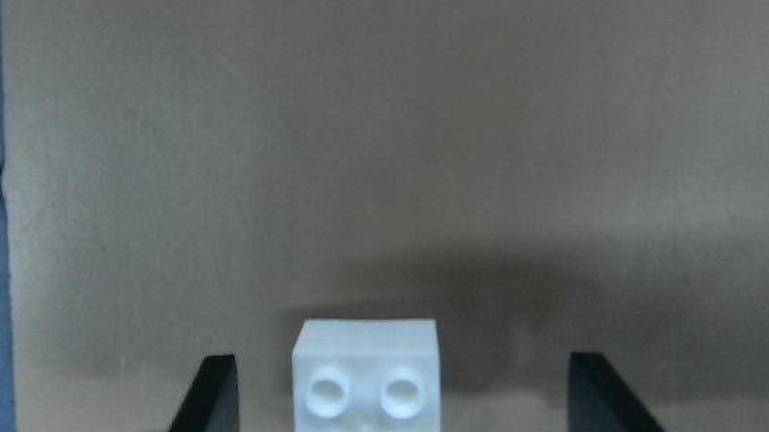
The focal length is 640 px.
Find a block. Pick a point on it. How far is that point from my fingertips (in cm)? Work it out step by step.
Where the fingertips would meet: at (407, 372), depth: about 16.0 cm
Block: at (364, 375), depth: about 14.6 cm
Forward = object depth - fingertip depth = 14.6 - 16.0 = -1.4 cm
Right of the fingertips: about -1.1 cm
Down from the fingertips: about -0.4 cm
Total distance = sqrt(forward^2 + right^2 + down^2) = sqrt((-1.4)^2 + (-1.1)^2 + (-0.4)^2) = 1.8 cm
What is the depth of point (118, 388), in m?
0.169
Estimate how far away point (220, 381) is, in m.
0.137
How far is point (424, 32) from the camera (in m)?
0.155
